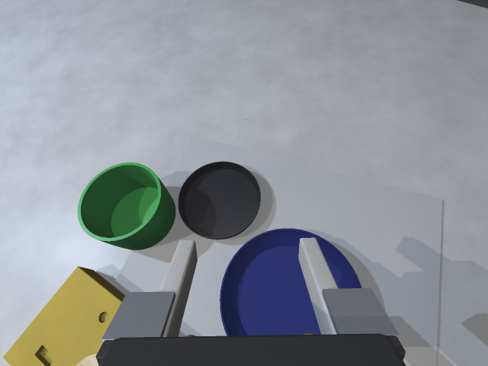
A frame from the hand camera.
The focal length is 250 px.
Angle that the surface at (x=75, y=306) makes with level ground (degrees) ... 0 degrees
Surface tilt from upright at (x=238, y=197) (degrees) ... 90 degrees
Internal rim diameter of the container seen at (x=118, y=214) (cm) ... 7.5 cm
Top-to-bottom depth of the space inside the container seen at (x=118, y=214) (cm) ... 4.8 cm
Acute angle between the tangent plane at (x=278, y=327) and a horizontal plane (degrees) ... 0 degrees
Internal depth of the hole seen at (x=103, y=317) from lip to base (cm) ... 0.4 cm
